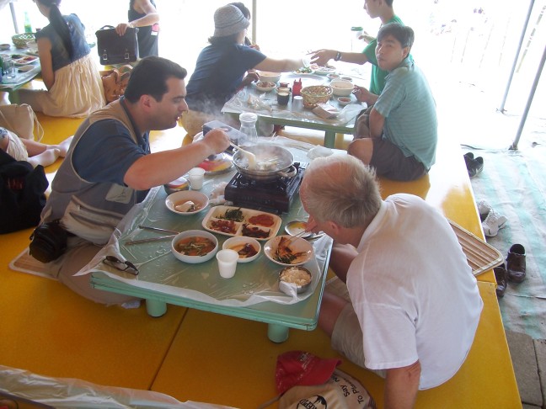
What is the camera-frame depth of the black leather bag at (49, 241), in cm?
238.5
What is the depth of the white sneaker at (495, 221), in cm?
382.2
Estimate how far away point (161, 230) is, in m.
2.293
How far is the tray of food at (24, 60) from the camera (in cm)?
505.1
